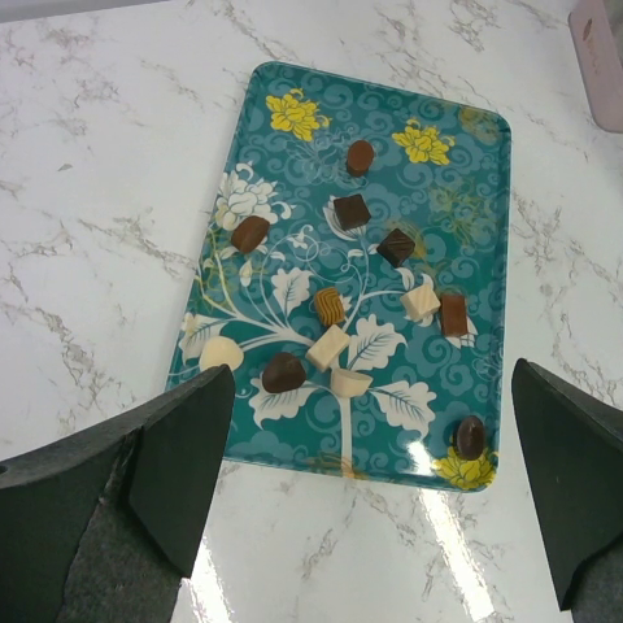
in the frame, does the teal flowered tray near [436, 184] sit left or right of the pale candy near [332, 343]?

right

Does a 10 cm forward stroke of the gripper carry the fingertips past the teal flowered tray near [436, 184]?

no

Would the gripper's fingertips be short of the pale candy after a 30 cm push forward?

no

